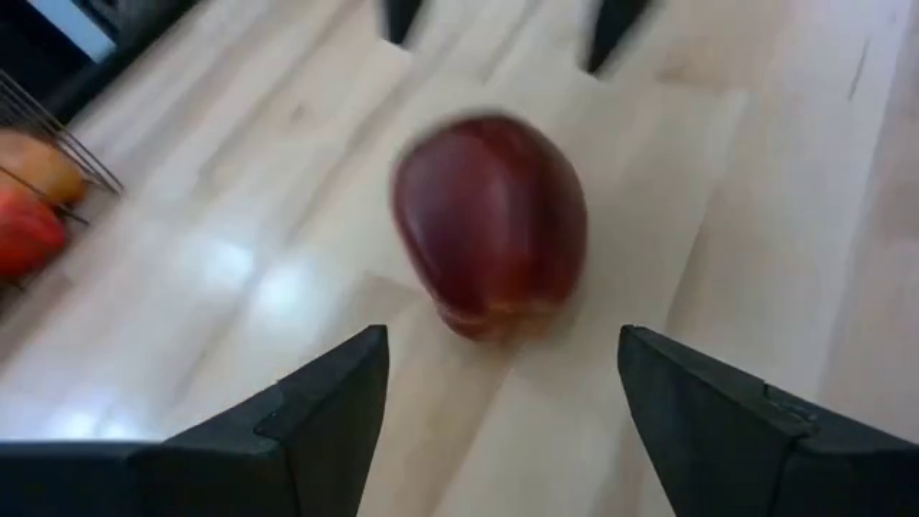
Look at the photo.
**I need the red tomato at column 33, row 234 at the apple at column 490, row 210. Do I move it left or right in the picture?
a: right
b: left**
a

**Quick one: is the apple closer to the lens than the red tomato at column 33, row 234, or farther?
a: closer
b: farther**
a

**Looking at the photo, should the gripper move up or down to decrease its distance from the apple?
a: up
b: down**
a

